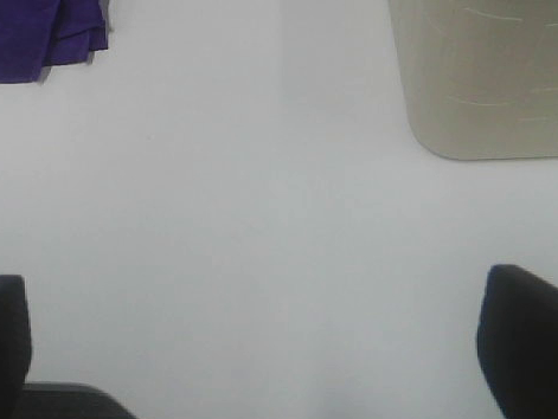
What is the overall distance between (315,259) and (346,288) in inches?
0.97

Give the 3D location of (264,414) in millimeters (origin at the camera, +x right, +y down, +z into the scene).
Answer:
(-8, 106, 321)

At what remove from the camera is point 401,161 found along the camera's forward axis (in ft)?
1.28

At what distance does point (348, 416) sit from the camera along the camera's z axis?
0.32 meters

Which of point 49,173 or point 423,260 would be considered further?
point 49,173

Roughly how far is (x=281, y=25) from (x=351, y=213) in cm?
17.5

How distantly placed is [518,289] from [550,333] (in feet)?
0.04

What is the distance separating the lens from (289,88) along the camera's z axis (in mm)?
426

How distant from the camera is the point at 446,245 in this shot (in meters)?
0.36

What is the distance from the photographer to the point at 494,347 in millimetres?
120

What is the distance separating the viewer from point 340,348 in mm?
334

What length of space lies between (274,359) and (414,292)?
87 mm

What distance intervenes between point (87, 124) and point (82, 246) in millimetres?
98

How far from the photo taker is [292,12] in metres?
0.46

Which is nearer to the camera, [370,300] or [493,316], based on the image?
[493,316]

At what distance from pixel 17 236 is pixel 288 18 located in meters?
0.26

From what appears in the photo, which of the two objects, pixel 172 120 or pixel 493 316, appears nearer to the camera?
pixel 493 316

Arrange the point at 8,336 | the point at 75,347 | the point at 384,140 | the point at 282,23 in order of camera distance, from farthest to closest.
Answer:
1. the point at 282,23
2. the point at 384,140
3. the point at 75,347
4. the point at 8,336

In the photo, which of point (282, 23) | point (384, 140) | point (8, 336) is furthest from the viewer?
point (282, 23)

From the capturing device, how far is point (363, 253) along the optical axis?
360 millimetres

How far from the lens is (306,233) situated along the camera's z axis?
1.210 feet

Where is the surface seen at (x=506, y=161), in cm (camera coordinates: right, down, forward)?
(14.4, -3.1, 38.4)

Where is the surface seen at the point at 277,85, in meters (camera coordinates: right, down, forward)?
(-0.001, -0.091, 0.428)
